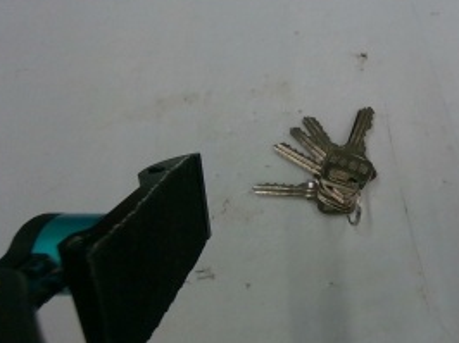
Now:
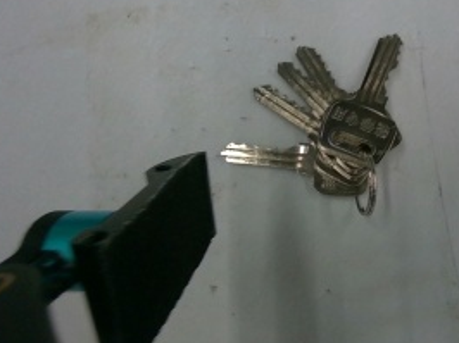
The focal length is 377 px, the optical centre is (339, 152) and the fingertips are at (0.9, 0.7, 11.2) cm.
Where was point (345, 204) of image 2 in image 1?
[340, 221]
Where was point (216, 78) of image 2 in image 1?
[247, 139]
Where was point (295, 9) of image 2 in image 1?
[301, 92]
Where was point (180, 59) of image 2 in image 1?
[221, 127]
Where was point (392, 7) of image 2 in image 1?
[366, 89]
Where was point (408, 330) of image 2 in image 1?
[390, 308]
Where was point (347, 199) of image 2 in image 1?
[342, 217]
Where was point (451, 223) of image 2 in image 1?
[415, 231]
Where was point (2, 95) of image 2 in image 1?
[94, 156]
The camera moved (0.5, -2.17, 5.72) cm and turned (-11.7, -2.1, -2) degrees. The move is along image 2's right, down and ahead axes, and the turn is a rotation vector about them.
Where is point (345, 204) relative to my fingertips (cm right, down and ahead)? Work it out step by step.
Same point in image 1: (340, 221)
Lens distortion: small
Without the rotation = (340, 221) rotated by (11.7, 2.1, 2) degrees = (353, 144)
Disparity in y = 144 - 204 = -60 px
Pixels from centre = 144 - 152 = -8 px
Depth = (focal length * move down - pixels from centre * move ahead) / disparity = (377 * (-2.17) - (-8) * 5.72) / (-60) = (-818.09 - (-45.76)) / (-60) = -772.33 / (-60) = 12.9 cm
Right of the camera = (x - centre x) * depth / focal length = (345 - 339) * 12.9 / 377 = 0.2 cm
Down from the camera = (y - centre y) * depth / focal length = (204 - 152) * 12.9 / 377 = 1.8 cm
From the fingertips = (right, down, depth) - fingertips = (0.2, 1.8, 12.9) - (0.9, 0.7, 11.2) = (-0.7, 1.1, 1.7) cm
Would the fingertips close on that exact spot? maybe
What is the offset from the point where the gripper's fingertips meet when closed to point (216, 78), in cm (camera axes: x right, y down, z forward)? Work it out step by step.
Same point in image 1: (247, 139)
Lens distortion: small
Without the rotation = (247, 139) rotated by (11.7, 2.1, 2) degrees = (261, 58)
Disparity in x = 261 - 216 = 45 px
Pixels from centre = 261 - 339 = -78 px
Depth = (focal length * move right - pixels from centre * move ahead) / disparity = (377 * 0.5 - (-78) * 5.72) / 45 = (188.5 - (-446.16)) / 45 = 634.66 / 45 = 14.1 cm
Right of the camera = (x - centre x) * depth / focal length = (216 - 339) * 14.1 / 377 = -4.6 cm
Down from the camera = (y - centre y) * depth / focal length = (78 - 152) * 14.1 / 377 = -2.8 cm
From the fingertips = (right, down, depth) - fingertips = (-4.6, -2.8, 14.1) - (0.9, 0.7, 11.2) = (-5.5, -3.5, 2.9) cm
Would the fingertips close on that exact spot? no
